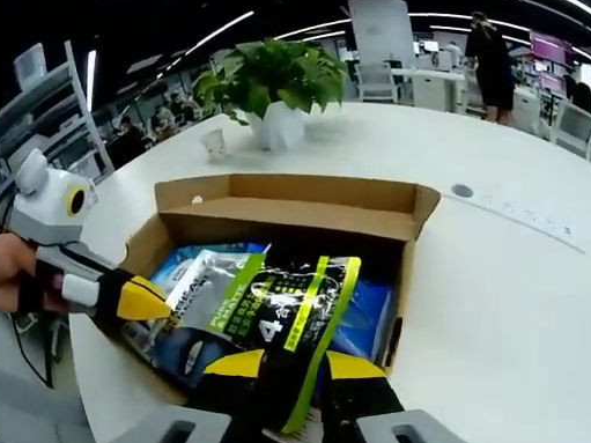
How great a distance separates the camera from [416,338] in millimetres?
180

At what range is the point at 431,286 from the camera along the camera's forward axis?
219 mm

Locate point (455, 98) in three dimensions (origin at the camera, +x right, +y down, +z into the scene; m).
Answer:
(1.997, -1.578, 2.310)

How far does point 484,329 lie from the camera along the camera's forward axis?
16.2cm

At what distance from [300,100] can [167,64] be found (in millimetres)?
6226

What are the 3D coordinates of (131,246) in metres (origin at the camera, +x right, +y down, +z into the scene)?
(-0.196, 0.027, 0.243)

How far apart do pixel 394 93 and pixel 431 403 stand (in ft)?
10.54

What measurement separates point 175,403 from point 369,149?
55.9 centimetres

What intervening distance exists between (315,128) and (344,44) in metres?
5.49

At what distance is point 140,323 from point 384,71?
3.31 metres

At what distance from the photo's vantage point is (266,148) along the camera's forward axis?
0.64 meters

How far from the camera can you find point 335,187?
332 millimetres

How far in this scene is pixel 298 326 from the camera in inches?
5.05

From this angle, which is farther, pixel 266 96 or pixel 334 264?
pixel 266 96

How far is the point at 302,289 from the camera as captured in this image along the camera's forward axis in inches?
5.87

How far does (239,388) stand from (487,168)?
21.25 inches

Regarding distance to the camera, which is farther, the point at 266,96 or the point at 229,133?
the point at 229,133

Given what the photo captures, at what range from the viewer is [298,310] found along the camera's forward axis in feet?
0.45

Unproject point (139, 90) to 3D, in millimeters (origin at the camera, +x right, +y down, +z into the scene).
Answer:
(-3736, -3259, 4417)

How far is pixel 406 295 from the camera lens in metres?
0.12

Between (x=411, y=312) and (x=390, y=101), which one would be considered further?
(x=390, y=101)

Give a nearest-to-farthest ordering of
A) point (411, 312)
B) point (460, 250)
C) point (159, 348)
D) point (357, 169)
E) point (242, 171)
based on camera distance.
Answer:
point (159, 348), point (411, 312), point (460, 250), point (357, 169), point (242, 171)

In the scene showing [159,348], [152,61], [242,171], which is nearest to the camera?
[159,348]
